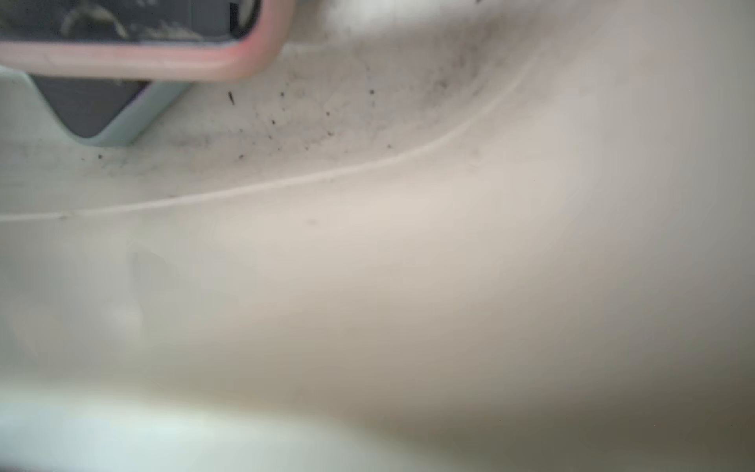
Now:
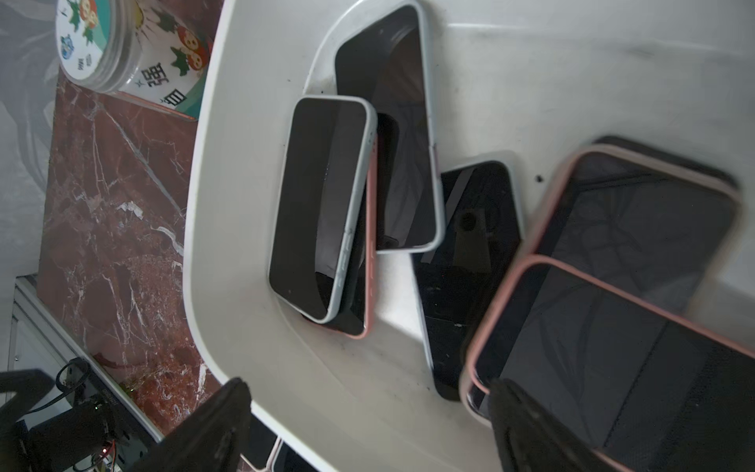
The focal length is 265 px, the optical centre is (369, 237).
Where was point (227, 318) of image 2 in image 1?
out of view
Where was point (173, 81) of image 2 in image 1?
out of view
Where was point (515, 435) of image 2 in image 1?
on the gripper
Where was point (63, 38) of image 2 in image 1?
out of view
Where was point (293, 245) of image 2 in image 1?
out of view
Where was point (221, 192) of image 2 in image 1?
out of view
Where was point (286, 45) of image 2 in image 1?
out of view
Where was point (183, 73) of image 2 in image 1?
out of view
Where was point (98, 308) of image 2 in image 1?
out of view
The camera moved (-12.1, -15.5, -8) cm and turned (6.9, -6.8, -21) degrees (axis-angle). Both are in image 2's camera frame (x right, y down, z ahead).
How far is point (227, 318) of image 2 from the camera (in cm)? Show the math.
Match in image 1: out of view, so can't triangulate
Depth ≈ 19.6 cm
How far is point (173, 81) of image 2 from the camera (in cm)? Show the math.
Match in image 1: out of view, so can't triangulate
Depth ≈ 22.9 cm
